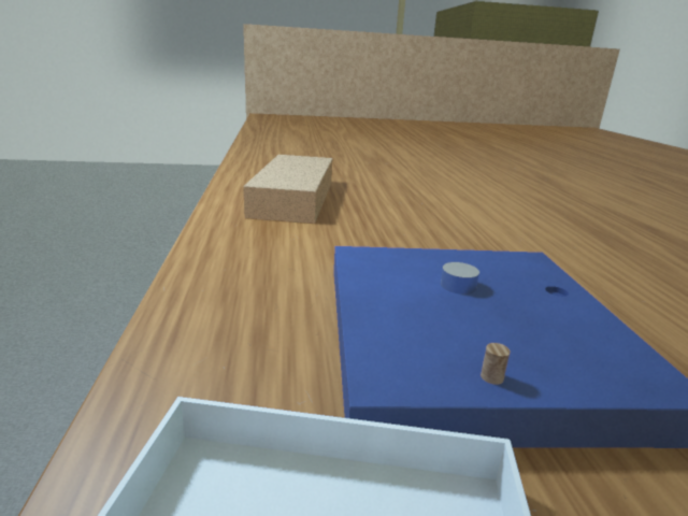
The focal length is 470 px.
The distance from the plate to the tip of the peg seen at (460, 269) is 13 mm.
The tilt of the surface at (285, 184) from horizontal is 1 deg.
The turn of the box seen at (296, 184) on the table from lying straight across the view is 86 deg.
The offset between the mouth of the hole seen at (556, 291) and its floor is 4 mm.
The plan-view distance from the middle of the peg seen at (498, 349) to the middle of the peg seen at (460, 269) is 102 mm.
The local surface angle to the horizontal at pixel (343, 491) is 0 deg.
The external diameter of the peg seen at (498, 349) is 11 mm.
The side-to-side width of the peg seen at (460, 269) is 25 mm.
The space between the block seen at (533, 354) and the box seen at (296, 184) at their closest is 121 mm.
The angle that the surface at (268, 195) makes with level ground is 90 deg.
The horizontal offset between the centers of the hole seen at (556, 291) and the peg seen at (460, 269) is 69 mm.
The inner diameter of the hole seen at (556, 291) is 15 mm.
